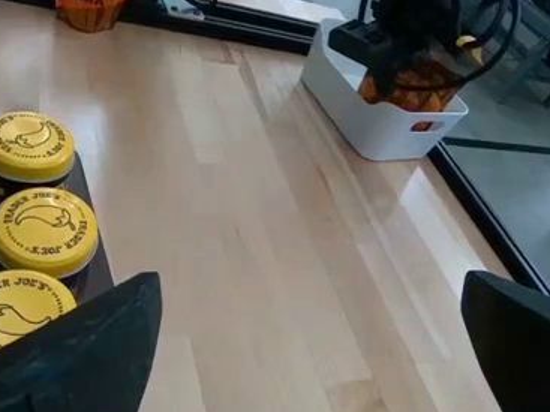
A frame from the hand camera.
Would a rule saying the gripper must be to the right of the yellow-lidded spice jar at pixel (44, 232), in the camera's view, be satisfied?
Answer: Yes.
If you pull the yellow-lidded spice jar toward the centre of the photo, on which side of it are you, left or right?
Answer: Right.
